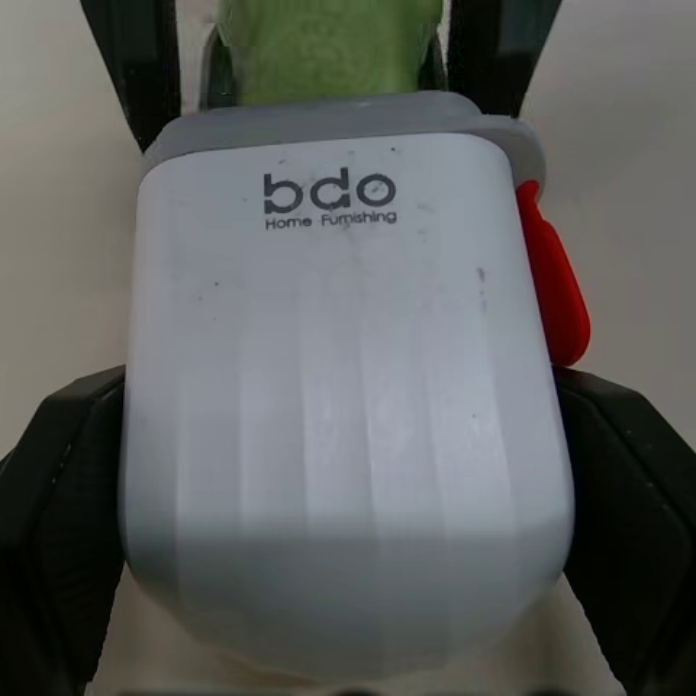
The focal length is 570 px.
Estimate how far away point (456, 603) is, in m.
0.063
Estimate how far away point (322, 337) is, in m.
0.072
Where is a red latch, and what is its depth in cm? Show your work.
Pixel: (553, 283)
Edges: (536, 183), (575, 363)
Apparent size = √((575 − 536)² + (363 − 183)²) = 184 px
Physical size ≈ 3.0 cm
Distance = focal length × physical size ÷ apparent size = 570 × 3.0 ÷ 184 = 9.3 cm
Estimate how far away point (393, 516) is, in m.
0.064
